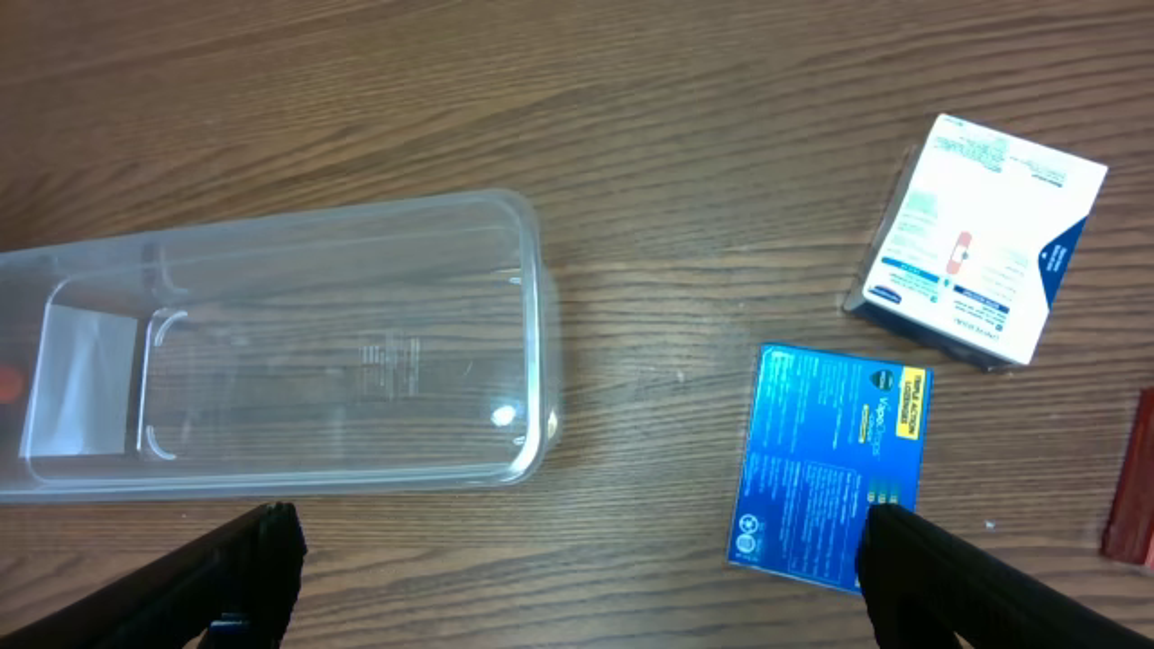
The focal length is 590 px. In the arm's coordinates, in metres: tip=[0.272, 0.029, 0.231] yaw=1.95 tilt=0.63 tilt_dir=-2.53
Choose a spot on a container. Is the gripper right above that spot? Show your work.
Container: pixel (307, 352)
Where the gripper would land: (646, 460)
Gap right in the picture: about -0.221 m
Gap up in the picture: about 0.067 m
Picture right, in the arm's axes = (cos(yaw), sin(yaw)) = (cos(1.95), sin(1.95)) = (-0.370, 0.929)
Picture up, in the arm's axes = (-sin(yaw), cos(yaw)) = (-0.929, -0.370)
Move = gap right * picture right + gap up * picture up = -0.221 * (-0.370, 0.929) + 0.067 * (-0.929, -0.370) = (0.020, -0.230) m
Goal = tip + move = (0.272, 0.029) + (0.020, -0.230) = (0.292, -0.201) m
Length of the move = sqrt(0.020^2 + (-0.230)^2) = 0.231 m
Lined up (within 0.02 m)? 0.231 >= 0.02, so no
